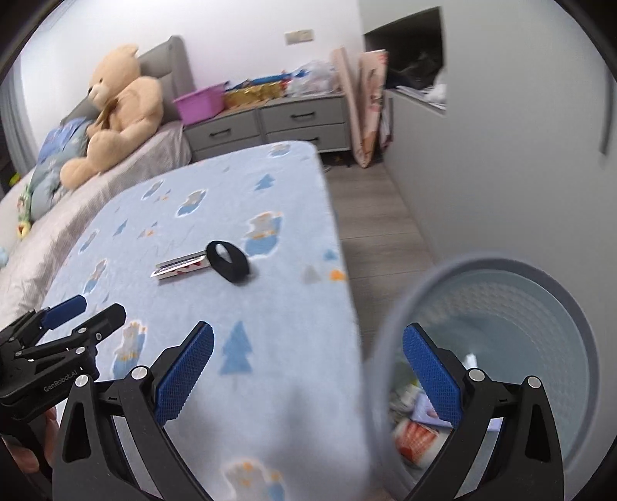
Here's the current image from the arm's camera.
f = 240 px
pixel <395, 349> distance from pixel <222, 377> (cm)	14.6
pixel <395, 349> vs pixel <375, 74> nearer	pixel <395, 349>
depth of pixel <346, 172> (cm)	130.3
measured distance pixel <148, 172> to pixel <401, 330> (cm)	112.7
